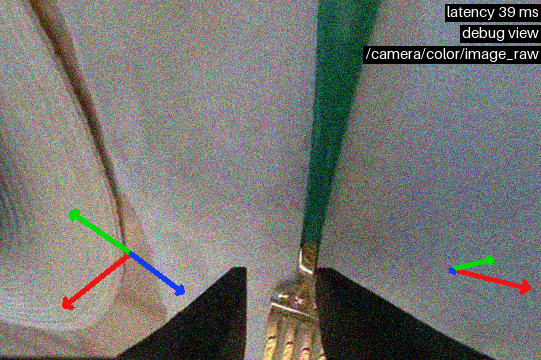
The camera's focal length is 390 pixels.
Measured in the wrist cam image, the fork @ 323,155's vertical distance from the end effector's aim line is 39 mm up.
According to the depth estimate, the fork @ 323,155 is 90 mm from the camera.
